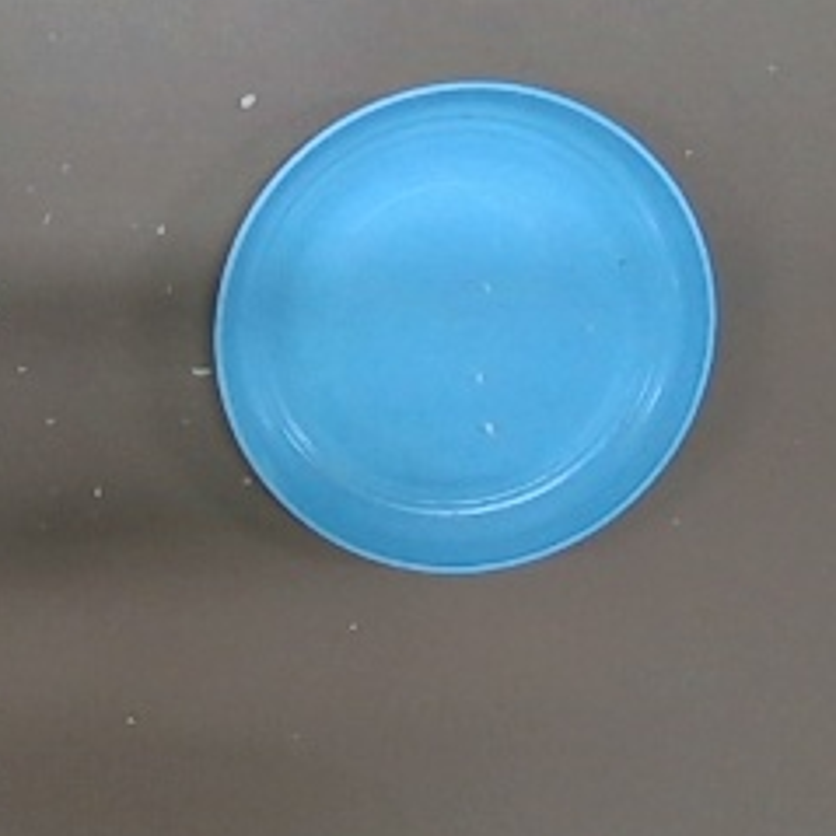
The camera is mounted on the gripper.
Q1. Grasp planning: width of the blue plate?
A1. 0.199 m

